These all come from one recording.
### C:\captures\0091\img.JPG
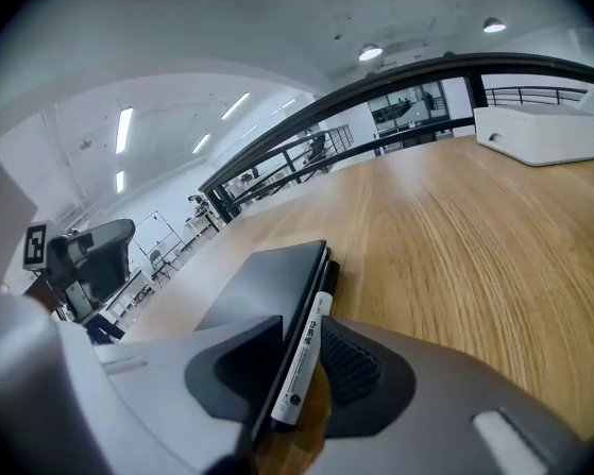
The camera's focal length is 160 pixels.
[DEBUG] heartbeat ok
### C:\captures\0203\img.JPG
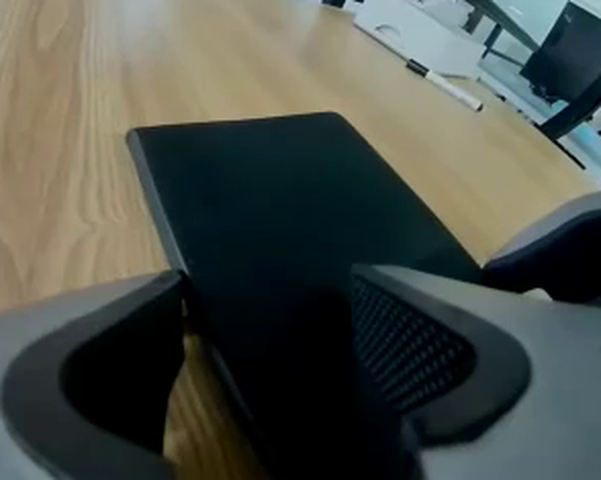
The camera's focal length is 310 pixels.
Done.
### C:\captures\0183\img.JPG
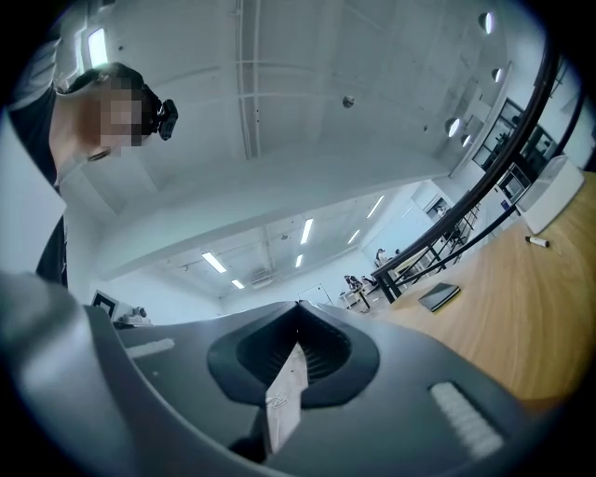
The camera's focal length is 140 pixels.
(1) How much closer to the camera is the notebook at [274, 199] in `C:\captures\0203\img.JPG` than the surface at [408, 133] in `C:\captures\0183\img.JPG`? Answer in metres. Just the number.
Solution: 3.288
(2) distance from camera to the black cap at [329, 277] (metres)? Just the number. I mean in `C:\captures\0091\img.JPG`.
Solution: 0.157
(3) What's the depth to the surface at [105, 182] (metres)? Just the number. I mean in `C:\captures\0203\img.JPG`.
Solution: 0.127
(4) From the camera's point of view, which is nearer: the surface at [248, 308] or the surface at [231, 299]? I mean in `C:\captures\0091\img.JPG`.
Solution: surface at [248, 308]
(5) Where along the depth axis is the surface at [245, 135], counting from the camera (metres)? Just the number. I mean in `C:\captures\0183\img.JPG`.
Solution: 1.957
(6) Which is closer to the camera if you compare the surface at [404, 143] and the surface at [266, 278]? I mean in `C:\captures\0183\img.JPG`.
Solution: surface at [404, 143]
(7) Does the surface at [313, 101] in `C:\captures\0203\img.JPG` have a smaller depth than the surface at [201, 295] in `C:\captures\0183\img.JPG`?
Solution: yes
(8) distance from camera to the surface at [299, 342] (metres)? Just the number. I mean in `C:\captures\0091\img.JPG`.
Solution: 0.119
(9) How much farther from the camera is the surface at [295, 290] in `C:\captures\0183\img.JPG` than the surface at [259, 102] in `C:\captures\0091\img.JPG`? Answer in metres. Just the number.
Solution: 1.912
